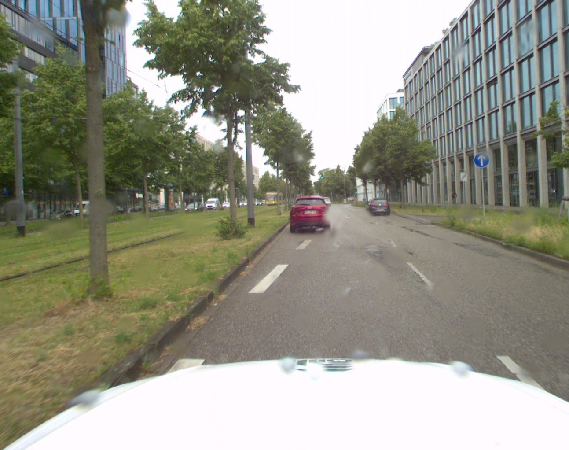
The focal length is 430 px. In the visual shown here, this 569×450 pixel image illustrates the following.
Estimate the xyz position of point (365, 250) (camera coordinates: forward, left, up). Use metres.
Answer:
(12.11, -2.35, -0.70)

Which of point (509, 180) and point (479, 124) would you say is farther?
point (479, 124)

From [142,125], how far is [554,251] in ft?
101

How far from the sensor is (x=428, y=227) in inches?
794

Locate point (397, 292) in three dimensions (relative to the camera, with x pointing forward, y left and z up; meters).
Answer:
(6.72, -1.80, -1.04)

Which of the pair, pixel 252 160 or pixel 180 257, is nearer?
pixel 180 257

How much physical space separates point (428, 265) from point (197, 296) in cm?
525

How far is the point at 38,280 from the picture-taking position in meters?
8.45

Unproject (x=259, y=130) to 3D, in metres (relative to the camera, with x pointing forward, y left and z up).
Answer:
(34.66, 1.94, 7.69)

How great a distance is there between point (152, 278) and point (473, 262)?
6.74 m

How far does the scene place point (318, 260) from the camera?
34.8 ft

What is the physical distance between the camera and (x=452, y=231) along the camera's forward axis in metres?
17.2

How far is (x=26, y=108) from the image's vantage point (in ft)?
79.7

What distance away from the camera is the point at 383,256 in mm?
10974

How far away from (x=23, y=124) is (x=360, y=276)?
24.1 metres

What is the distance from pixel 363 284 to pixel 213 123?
1192cm

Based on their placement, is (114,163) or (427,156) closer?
(114,163)

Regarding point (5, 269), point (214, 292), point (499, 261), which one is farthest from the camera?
point (5, 269)

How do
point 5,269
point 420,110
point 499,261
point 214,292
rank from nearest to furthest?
point 214,292 < point 499,261 < point 5,269 < point 420,110

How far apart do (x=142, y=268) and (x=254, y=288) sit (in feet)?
9.57

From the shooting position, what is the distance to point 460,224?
1738cm

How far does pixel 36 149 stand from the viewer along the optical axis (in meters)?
23.7

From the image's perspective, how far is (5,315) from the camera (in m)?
5.82
